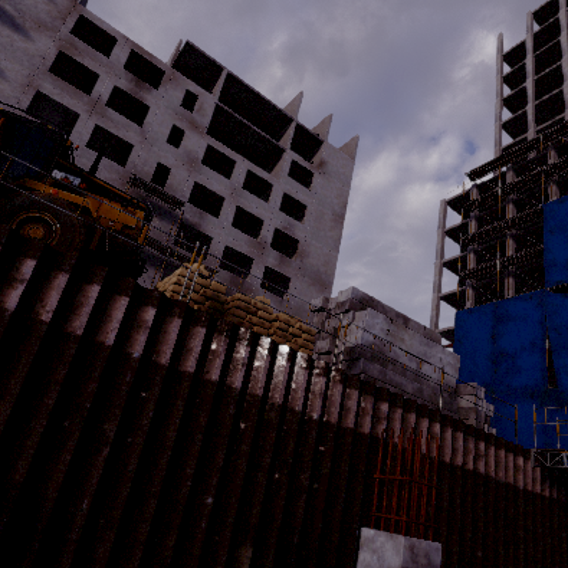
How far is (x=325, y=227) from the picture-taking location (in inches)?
1792

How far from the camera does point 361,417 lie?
10.5 m

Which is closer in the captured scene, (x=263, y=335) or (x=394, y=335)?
(x=263, y=335)

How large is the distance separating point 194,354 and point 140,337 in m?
1.03

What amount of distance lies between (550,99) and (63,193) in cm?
5698

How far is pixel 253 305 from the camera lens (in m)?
10.7

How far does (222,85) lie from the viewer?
1693 inches

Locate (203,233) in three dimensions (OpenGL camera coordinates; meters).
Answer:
(-6.42, 3.96, -37.56)

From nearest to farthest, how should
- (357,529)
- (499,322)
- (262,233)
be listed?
(357,529)
(499,322)
(262,233)

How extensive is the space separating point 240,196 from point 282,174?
18.7ft

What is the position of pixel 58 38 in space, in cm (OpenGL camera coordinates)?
(-1619, 1758, -3504)

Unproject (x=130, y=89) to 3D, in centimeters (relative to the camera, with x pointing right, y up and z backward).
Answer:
(-1186, 1493, -3725)

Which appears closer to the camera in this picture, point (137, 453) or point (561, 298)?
point (137, 453)

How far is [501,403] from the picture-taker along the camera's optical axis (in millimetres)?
33714

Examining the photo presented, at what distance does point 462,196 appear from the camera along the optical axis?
50.6m

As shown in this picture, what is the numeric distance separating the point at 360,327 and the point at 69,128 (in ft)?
111

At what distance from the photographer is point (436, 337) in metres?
14.8

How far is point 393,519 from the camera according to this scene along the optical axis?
15.3ft

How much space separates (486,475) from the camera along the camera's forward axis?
12.5 m

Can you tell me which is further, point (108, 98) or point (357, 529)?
point (108, 98)

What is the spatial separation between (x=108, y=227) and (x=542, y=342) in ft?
107

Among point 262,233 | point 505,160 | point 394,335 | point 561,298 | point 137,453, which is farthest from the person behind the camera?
point 505,160

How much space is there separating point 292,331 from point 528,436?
2766 cm
